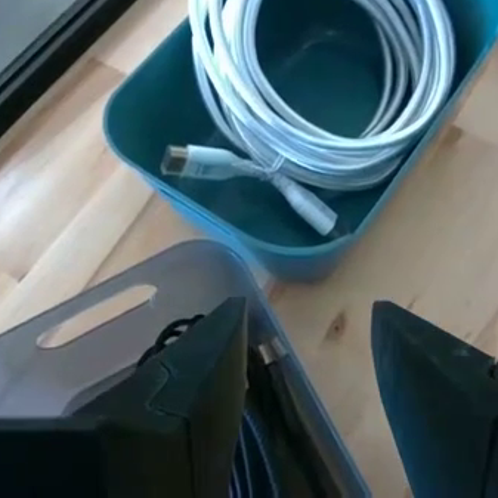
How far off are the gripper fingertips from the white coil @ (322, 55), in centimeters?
27.8
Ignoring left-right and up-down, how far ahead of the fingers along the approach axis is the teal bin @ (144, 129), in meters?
0.172
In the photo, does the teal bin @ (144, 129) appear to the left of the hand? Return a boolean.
True
